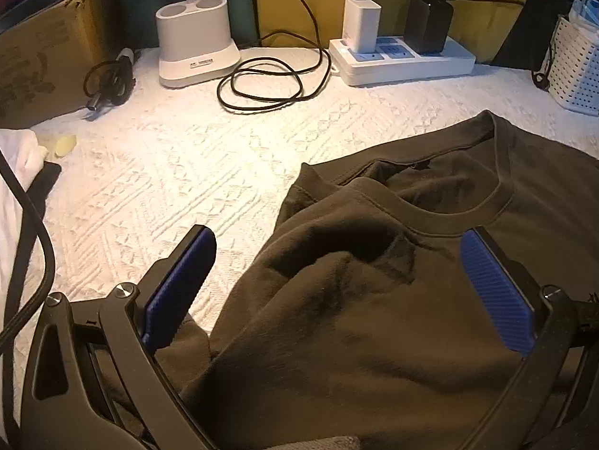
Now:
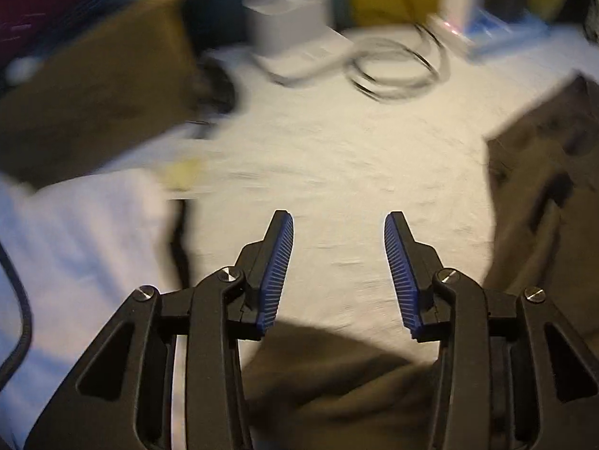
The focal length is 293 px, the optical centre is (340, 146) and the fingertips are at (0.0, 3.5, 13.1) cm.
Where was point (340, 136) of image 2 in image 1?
[176, 138]
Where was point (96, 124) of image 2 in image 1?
[25, 94]
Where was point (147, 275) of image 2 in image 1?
[9, 207]
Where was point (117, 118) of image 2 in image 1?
[39, 91]
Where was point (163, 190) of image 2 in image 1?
[47, 153]
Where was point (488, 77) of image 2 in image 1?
[365, 103]
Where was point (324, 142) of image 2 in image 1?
[162, 140]
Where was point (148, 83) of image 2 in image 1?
[61, 68]
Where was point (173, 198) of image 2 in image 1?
[49, 160]
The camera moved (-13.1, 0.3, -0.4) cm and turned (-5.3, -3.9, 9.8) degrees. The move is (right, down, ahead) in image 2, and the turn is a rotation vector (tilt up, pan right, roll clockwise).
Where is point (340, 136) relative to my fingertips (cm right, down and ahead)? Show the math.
Same point in image 1: (176, 138)
Lens distortion: too large to triangulate
Depth by eye ≈ 24.5 cm
Right of the camera = (x - centre x) · depth / focal length = (340 - 340) · 24.5 / 293 = 0.0 cm
Down from the camera = (y - centre y) · depth / focal length = (136 - 146) · 24.5 / 293 = -0.8 cm
From the fingertips = (right, down, depth) - fingertips = (0.0, -0.8, 24.5) - (0.0, 3.5, 13.1) = (0.0, -4.3, 11.4) cm
If I closed now, would that point be between the fingertips? no
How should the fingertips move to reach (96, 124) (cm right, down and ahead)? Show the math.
Same point in image 1: (25, 94)
Lens distortion: too large to triangulate
Depth by eye ≈ 19.7 cm
Right of the camera ≈ -22.2 cm
Down from the camera ≈ -2.0 cm
From the fingertips = (right, down, depth) - fingertips = (-22.2, -2.0, 19.7) - (0.0, 3.5, 13.1) = (-22.2, -5.5, 6.6) cm
If I closed now, would that point be between the fingertips? no
